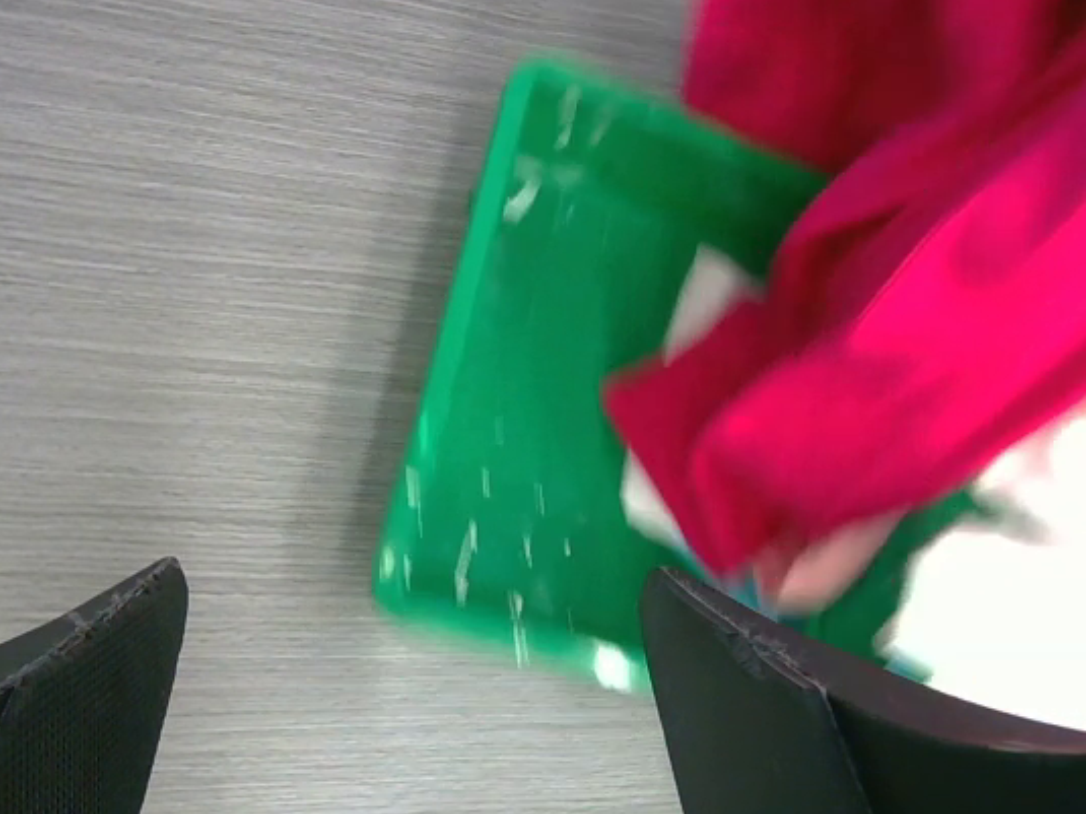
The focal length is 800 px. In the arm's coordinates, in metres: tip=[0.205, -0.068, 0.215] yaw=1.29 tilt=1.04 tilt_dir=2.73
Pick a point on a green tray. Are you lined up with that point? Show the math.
Green tray: at (510, 547)
Where the gripper would land if lowered vertically: (319, 594)
Error right in the picture ≈ 0.086 m
Error up in the picture ≈ 0.022 m
Picture right, in the arm's axes = (cos(yaw), sin(yaw)) = (cos(1.29), sin(1.29)) = (0.277, 0.961)
Picture up, in the arm's axes = (-sin(yaw), cos(yaw)) = (-0.961, 0.277)
Move = error right × picture right + error up × picture up = 0.086 × (0.277, 0.961) + 0.022 × (-0.961, 0.277) = (0.003, 0.089) m
Goal = tip + move = (0.205, -0.068) + (0.003, 0.089) = (0.208, 0.021) m
Length of the move = √(0.003² + 0.089²) = 0.089 m
Lined up (within 0.02 m)? 0.089 ≥ 0.02, so no
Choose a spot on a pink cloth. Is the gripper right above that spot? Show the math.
Pink cloth: at (912, 344)
Where the gripper would land if lowered vertically: (319, 594)
Error right in the picture ≈ 0.188 m
Error up in the picture ≈ 0.084 m
Picture right, in the arm's axes = (cos(yaw), sin(yaw)) = (cos(1.29), sin(1.29)) = (0.277, 0.961)
Picture up, in the arm's axes = (-sin(yaw), cos(yaw)) = (-0.961, 0.277)
Move = error right × picture right + error up × picture up = 0.188 × (0.277, 0.961) + 0.084 × (-0.961, 0.277) = (-0.029, 0.204) m
Goal = tip + move = (0.205, -0.068) + (-0.029, 0.204) = (0.176, 0.136) m
Length of the move = √((-0.029)² + 0.204²) = 0.206 m
Lined up (within 0.02 m)? 0.206 ≥ 0.02, so no
